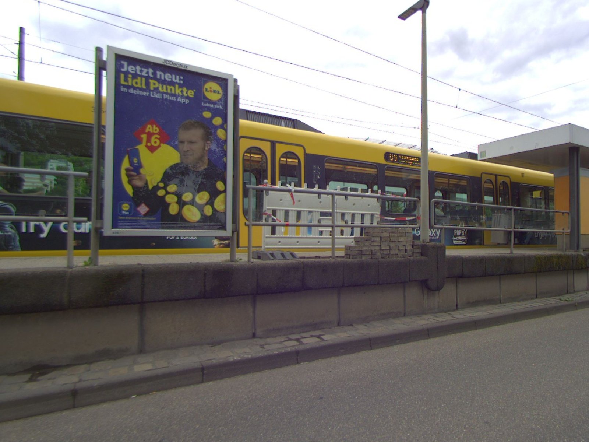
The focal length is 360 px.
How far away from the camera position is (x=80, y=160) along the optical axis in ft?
12.1

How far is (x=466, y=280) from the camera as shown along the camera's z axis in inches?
242

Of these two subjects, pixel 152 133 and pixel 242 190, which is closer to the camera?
pixel 152 133

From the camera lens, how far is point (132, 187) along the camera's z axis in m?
3.88

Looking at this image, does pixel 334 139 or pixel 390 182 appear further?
pixel 390 182

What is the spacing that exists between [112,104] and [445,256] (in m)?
4.96

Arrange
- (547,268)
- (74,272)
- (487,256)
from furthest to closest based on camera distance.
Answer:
1. (547,268)
2. (487,256)
3. (74,272)

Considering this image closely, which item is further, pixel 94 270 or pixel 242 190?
pixel 242 190

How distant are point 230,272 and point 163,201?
1020 millimetres

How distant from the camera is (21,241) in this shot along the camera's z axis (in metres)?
5.44

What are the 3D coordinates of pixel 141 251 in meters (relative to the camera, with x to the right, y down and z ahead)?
(-2.27, 0.43, 5.59)

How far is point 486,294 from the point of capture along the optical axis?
635cm

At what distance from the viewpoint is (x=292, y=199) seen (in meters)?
5.51

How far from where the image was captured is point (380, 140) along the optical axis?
8549 millimetres

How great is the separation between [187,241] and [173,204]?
2.48 m

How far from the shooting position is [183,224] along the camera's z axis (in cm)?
408

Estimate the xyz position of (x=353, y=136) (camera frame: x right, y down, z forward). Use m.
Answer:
(1.34, -1.83, 8.08)

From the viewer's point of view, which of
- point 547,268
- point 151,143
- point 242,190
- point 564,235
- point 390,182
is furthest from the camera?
point 390,182

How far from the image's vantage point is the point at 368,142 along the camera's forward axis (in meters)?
8.42

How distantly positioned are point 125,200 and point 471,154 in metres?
10.1

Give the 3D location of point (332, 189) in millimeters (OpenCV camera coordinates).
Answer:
(625, -486, 5840)

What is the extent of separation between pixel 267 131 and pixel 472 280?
4676 millimetres

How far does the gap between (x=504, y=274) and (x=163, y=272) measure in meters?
6.07
